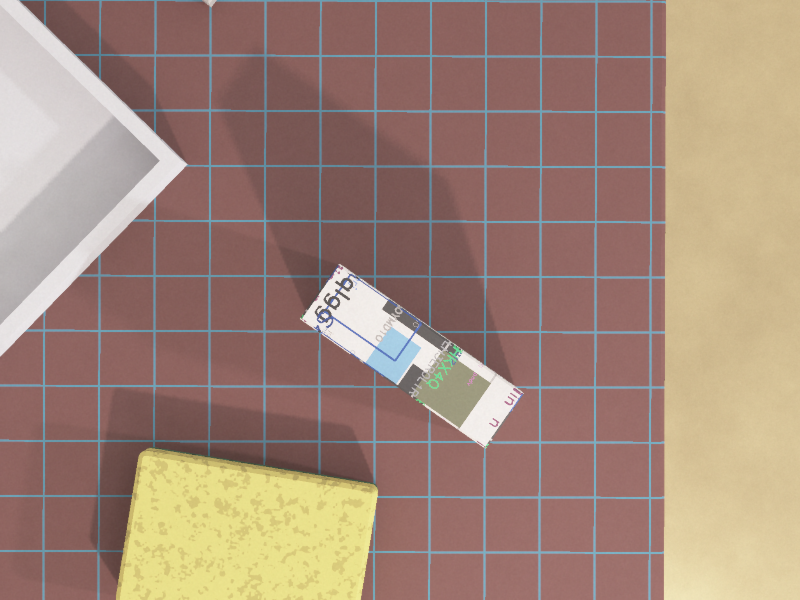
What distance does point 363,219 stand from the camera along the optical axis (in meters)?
0.914

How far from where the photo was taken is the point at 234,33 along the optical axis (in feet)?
2.998

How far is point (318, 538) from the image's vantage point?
0.889m

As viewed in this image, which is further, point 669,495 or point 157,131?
point 669,495

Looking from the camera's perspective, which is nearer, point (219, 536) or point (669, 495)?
point (219, 536)

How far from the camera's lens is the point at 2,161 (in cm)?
91.1

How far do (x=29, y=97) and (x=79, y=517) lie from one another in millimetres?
185

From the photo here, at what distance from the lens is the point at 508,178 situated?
2.999 feet

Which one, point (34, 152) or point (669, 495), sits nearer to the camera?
point (34, 152)

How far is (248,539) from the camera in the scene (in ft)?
2.916

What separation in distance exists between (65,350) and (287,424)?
0.336 ft

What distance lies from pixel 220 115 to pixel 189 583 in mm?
203

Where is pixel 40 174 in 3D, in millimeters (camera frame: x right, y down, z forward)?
(-157, -55, 911)

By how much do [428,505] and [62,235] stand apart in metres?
0.199

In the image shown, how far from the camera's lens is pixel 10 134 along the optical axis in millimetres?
911

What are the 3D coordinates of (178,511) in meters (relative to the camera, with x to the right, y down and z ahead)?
(-0.094, 0.090, 0.889)

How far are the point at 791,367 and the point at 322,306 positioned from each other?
0.795 m

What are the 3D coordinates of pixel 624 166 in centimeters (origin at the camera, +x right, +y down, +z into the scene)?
(9.8, -5.8, 91.4)

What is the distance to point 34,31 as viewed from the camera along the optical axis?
0.887 metres

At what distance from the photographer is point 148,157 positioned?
2.989ft

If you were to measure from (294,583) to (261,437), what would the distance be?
0.067 metres
